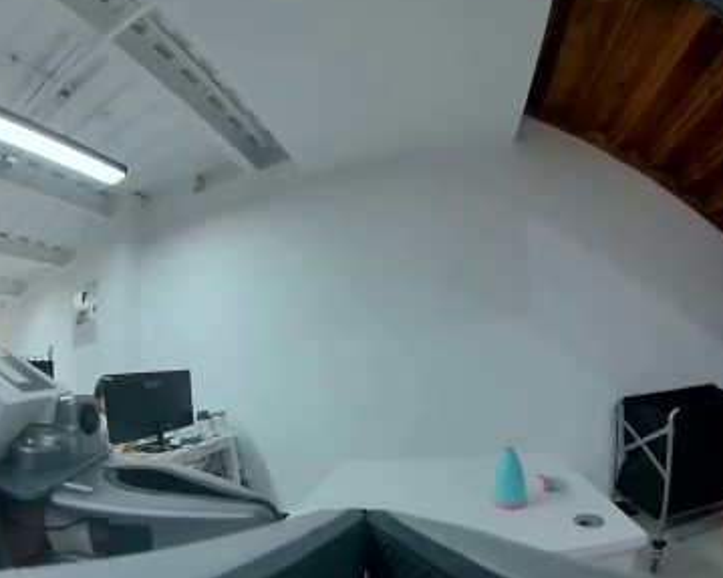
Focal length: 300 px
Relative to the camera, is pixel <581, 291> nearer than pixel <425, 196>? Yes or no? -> yes
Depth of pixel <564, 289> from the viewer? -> Along the camera's viewing axis, pixel <564, 289> is 1.57m out.
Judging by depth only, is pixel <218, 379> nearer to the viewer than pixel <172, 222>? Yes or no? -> yes
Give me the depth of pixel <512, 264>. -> The camera depth at pixel <512, 264> is 1.68m.
